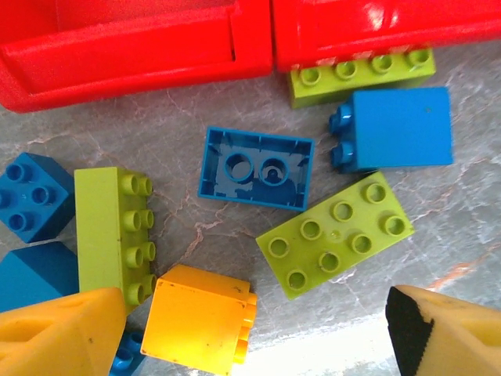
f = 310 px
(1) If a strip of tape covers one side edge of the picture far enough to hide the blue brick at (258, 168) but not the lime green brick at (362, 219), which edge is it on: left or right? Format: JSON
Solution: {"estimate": "left"}
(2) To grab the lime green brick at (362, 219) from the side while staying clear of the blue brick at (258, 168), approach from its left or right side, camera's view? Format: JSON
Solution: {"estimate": "right"}
